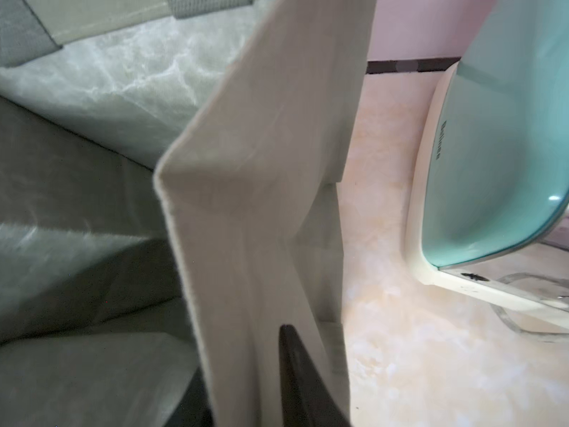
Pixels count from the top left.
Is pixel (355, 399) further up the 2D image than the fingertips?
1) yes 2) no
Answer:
2) no
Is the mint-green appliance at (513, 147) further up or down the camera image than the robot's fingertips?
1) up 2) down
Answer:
1) up
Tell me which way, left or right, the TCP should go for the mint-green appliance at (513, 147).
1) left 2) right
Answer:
2) right
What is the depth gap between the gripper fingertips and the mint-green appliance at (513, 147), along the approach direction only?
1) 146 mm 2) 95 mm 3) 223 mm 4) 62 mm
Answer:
2) 95 mm
